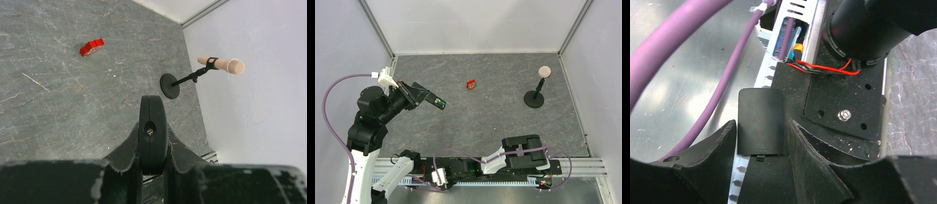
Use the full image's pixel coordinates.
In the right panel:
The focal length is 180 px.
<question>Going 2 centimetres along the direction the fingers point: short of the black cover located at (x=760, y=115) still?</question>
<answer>nope</answer>
